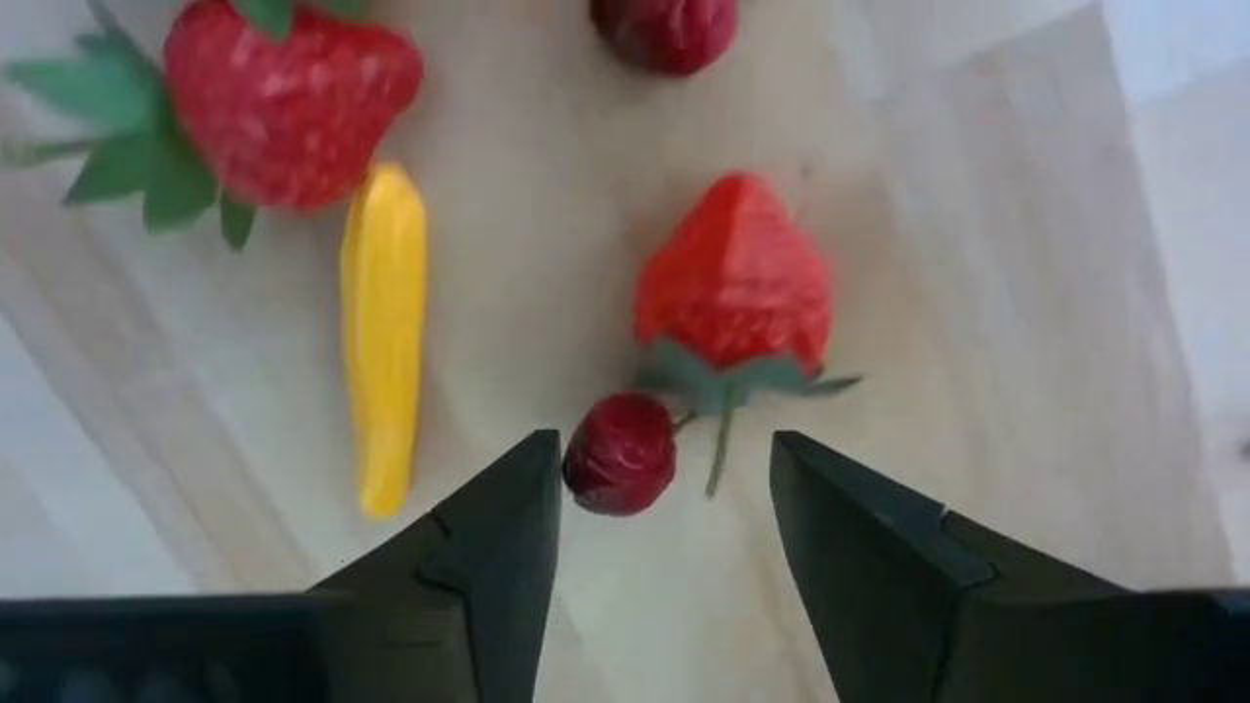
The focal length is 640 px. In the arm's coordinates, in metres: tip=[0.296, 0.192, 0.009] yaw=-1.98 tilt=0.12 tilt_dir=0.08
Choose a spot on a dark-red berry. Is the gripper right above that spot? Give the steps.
Dark-red berry: pixel (624, 454)
Going straight down, the gripper lands at: (681, 422)
Gap right in the picture ≈ -0.010 m
Gap up in the picture ≈ 0.005 m (measured parallel to the ground, though from here the point appears below the landing spot)
Picture right, in the arm's axes = (cos(yaw), sin(yaw)) = (cos(-1.98), sin(-1.98)) = (-0.398, -0.917)
Picture up, in the arm's axes = (-sin(yaw), cos(yaw)) = (0.917, -0.398)
Move = gap right · picture right + gap up · picture up = -0.010 · (-0.398, -0.917) + 0.005 · (0.917, -0.398) = (0.009, 0.007) m
Target = tip + move = (0.296, 0.192) + (0.009, 0.007) = (0.305, 0.199) m
Distance to move = √(0.009² + 0.007²) = 0.011 m
Lined up (within 0.02 m)? 0.011 < 0.02, so yes
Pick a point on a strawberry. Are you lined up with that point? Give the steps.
Strawberry: pixel (737, 278)
Going straight down, the gripper lands at: (681, 422)
Gap right in the picture ≈ 0.006 m
Gap up in the picture ≈ 0.032 m
Picture right, in the arm's axes = (cos(yaw), sin(yaw)) = (cos(-1.98), sin(-1.98)) = (-0.398, -0.917)
Picture up, in the arm's axes = (-sin(yaw), cos(yaw)) = (0.917, -0.398)
Move = gap right · picture right + gap up · picture up = 0.006 · (-0.398, -0.917) + 0.032 · (0.917, -0.398) = (0.027, -0.018) m
Target = tip + move = (0.296, 0.192) + (0.027, -0.018) = (0.323, 0.174) m
Distance to move = √(0.027² + (-0.018)²) = 0.032 m
Lined up (within 0.02 m)? 0.032 ≥ 0.02, so no
